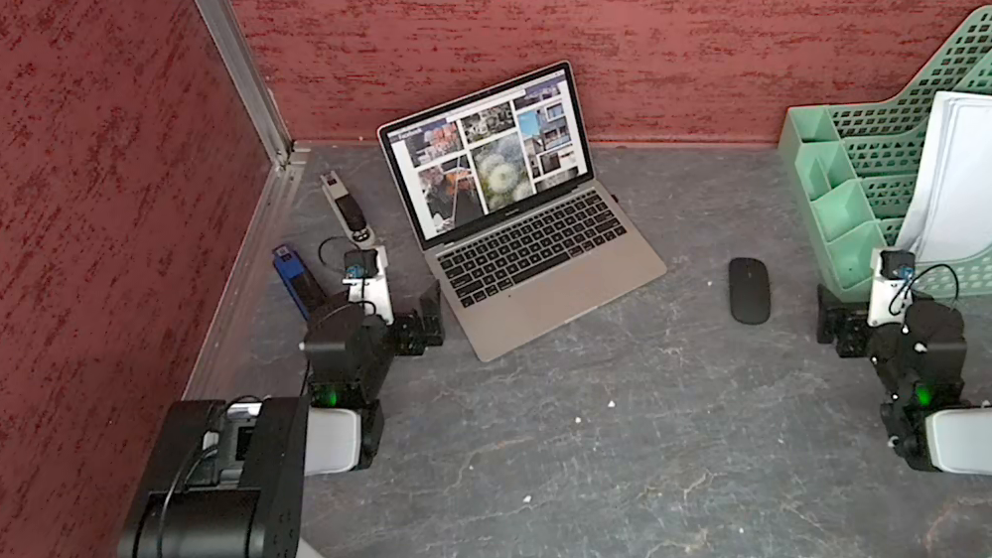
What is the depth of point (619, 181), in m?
1.186
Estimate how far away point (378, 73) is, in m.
1.162
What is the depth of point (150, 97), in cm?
91.0
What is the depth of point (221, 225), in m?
1.093
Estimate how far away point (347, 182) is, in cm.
118.1
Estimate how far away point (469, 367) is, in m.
0.971
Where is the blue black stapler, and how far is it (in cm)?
(296, 278), 101.6 cm
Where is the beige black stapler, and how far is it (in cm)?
(352, 222), 106.4 cm
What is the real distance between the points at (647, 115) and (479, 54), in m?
0.298
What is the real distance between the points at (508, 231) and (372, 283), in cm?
32.2
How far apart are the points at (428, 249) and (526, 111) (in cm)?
25.4
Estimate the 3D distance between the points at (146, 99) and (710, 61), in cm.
78.7
